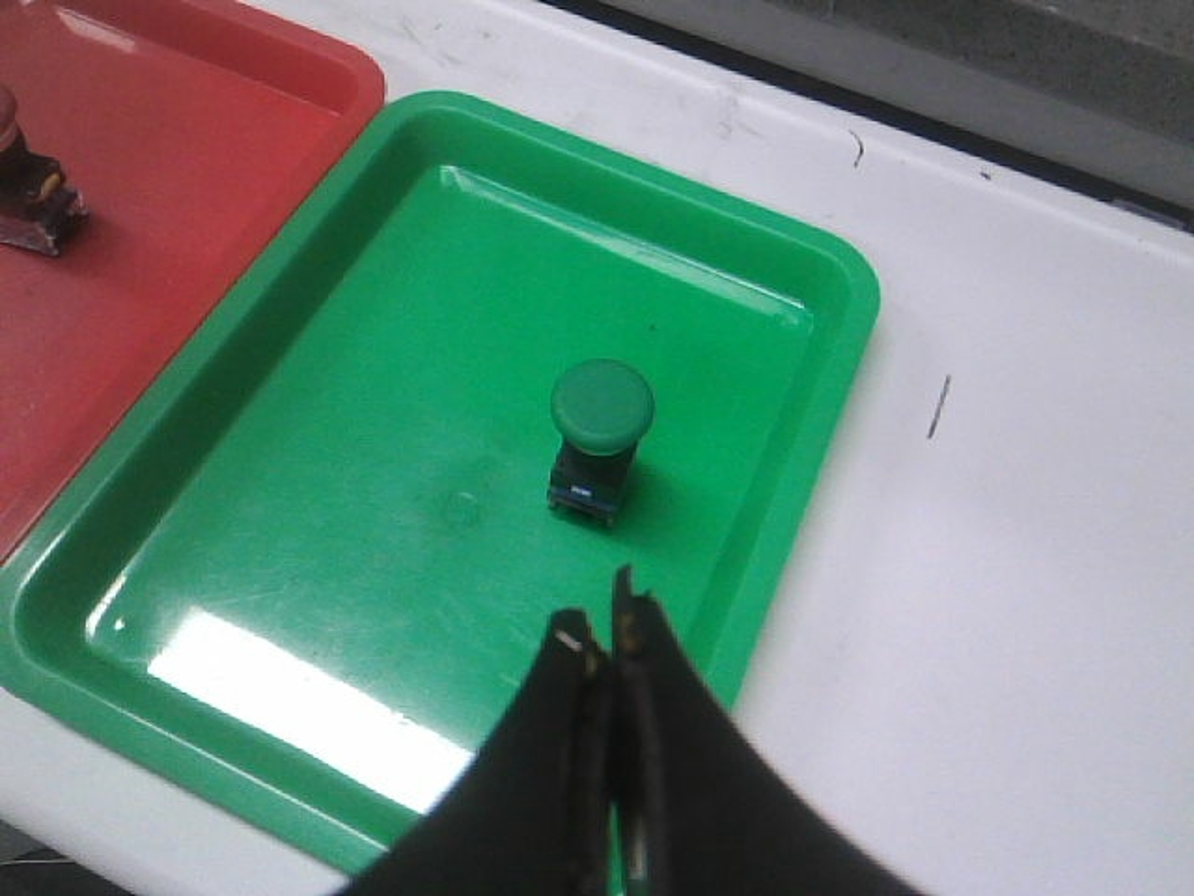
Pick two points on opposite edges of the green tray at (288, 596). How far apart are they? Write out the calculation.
Real size ≈ 32.5 cm
Edges: (265, 828), (617, 155)
Size in the image = √((617 - 265)² + (828 - 155)²) = 759 px
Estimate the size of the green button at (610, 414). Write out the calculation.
Real size ≈ 3.7 cm
Edges: (567, 371), (637, 441)
Size in the image = √((637 - 567)² + (441 - 371)²) = 99 px
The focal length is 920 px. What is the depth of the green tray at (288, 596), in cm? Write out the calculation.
Distance = focal length × real size / size in the image = 920 × 32.5 / 759 = 39.4 cm
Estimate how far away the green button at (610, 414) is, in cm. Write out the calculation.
Distance = focal length × real size / size in the image = 920 × 3.7 / 99 = 34.4 cm
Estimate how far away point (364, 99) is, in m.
0.456
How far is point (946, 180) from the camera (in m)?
0.505
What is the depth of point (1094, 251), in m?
0.488
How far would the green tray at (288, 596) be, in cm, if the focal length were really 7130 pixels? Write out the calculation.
Distance = focal length × real size / size in the image = 7130 × 32.5 / 759 = 305.3 cm
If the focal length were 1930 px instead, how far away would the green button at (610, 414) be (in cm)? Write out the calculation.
Distance = focal length × real size / size in the image = 1930 × 3.7 / 99 = 72.1 cm
